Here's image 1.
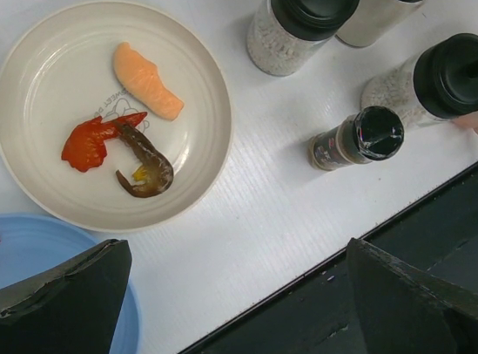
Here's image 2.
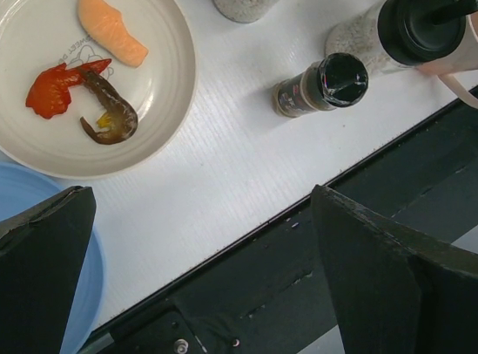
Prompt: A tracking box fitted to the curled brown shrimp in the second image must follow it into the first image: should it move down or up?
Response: down

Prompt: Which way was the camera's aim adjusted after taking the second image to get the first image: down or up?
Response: up

